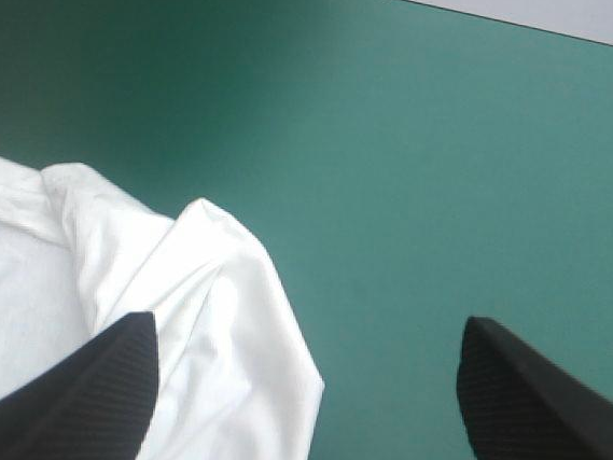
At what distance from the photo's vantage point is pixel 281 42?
0.471 metres

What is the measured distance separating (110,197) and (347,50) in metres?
0.239

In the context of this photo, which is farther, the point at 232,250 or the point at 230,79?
the point at 230,79

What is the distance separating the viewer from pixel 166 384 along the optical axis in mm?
370

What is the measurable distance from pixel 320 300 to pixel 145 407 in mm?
286

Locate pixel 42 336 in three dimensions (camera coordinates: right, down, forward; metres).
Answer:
(-0.185, 0.075, 0.378)

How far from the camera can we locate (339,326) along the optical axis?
392mm

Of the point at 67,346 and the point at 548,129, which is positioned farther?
the point at 548,129

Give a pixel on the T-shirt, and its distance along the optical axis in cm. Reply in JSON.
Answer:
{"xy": [176, 301], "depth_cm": 37.8}

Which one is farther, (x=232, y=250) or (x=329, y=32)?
(x=329, y=32)

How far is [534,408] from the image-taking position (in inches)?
3.50

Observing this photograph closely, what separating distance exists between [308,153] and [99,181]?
166mm

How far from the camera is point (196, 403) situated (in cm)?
35.4

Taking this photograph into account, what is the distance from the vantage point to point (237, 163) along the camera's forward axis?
43.1 centimetres

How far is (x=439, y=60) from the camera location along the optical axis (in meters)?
0.470

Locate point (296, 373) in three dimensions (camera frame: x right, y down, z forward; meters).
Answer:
(-0.006, 0.092, 0.347)

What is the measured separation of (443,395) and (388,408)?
0.040 m

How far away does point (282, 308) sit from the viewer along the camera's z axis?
0.363m
